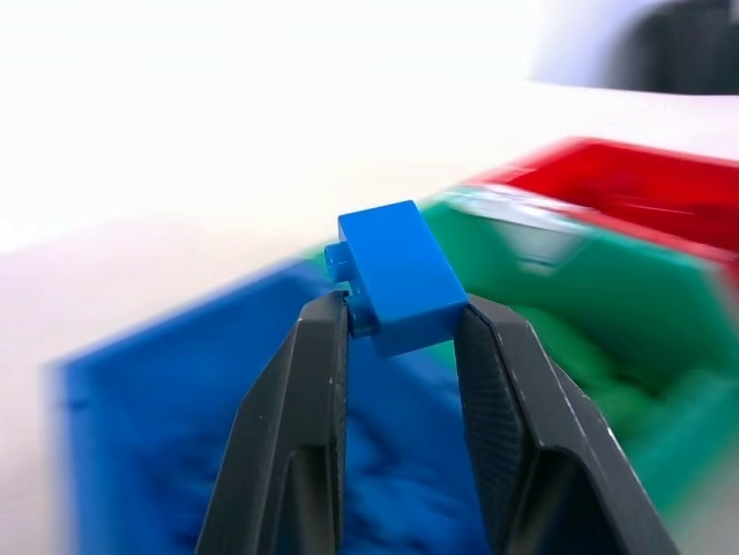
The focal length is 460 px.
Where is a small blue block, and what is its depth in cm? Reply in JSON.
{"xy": [407, 301], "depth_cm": 9.0}
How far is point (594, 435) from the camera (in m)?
0.06
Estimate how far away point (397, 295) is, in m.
0.09
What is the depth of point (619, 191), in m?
0.33
